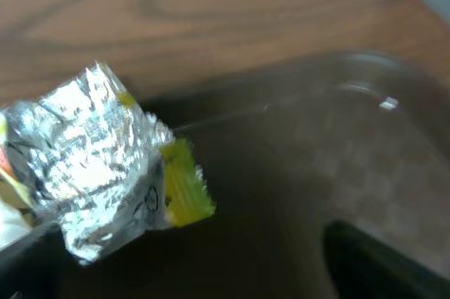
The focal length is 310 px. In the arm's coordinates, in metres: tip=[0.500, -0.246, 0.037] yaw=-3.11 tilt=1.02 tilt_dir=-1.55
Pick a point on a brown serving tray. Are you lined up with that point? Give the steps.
Brown serving tray: at (333, 136)
Where the gripper would land, going straight down: (191, 259)
Offset right in the picture ≈ 0.072 m
Offset up in the picture ≈ 0.058 m
Picture right, in the arm's axes = (cos(yaw), sin(yaw)) = (cos(-3.11), sin(-3.11)) = (-1.000, -0.032)
Picture up, in the arm's axes = (-sin(yaw), cos(yaw)) = (0.032, -1.000)
Move = offset right * picture right + offset up * picture up = 0.072 * (-1.000, -0.032) + 0.058 * (0.032, -1.000) = (-0.070, -0.060) m
Target = tip + move = (0.500, -0.246) + (-0.070, -0.060) = (0.430, -0.306) m
Distance to move = sqrt((-0.070)^2 + (-0.060)^2) = 0.092 m
Lined up (within 0.02 m)? 0.092 >= 0.02, so no
